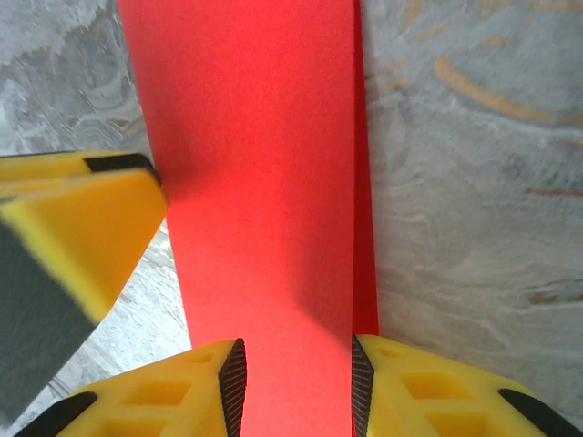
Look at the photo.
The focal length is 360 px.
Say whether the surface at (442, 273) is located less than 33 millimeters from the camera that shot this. No
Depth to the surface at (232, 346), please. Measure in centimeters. I'd say 8.3 centimeters.
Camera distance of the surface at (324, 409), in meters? Roughly 0.121 meters.
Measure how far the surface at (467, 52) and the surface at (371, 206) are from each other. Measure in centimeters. Looks like 3.8 centimeters.
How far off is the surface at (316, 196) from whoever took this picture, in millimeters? I'd estimate 96 millimeters.
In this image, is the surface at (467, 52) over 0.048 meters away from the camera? Yes
